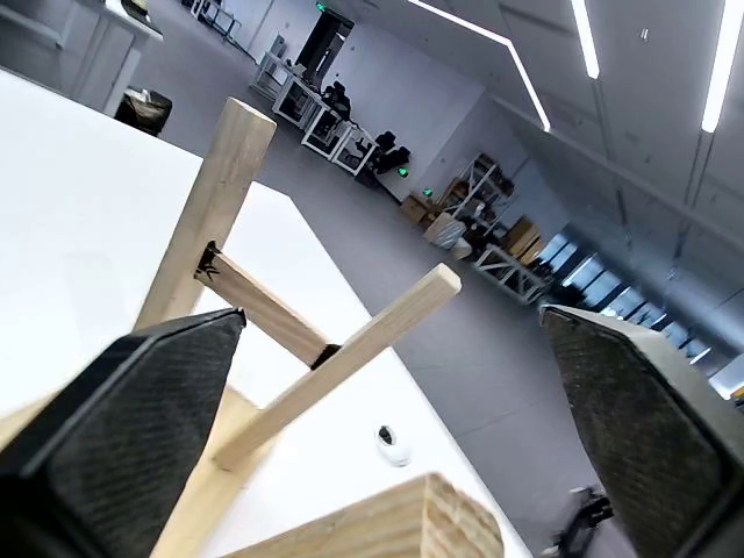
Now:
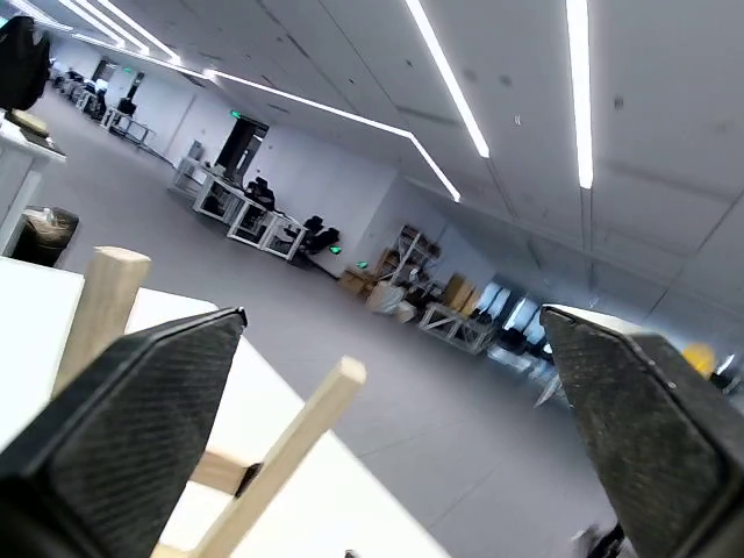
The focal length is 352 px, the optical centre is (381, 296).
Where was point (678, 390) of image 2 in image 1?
on the gripper
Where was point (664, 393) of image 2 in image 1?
on the gripper
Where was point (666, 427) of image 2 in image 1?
on the gripper
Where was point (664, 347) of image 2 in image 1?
on the gripper
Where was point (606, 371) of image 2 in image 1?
on the gripper
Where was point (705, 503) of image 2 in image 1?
on the gripper
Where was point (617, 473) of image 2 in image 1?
on the gripper
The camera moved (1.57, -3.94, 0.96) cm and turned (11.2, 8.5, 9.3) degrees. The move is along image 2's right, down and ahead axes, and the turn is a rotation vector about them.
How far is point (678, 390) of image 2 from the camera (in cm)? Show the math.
Match in image 1: it moves with the camera, so can't triangulate
Estimated depth: about 5.6 cm
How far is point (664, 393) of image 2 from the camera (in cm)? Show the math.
Match in image 1: it moves with the camera, so can't triangulate
Estimated depth: about 5.7 cm
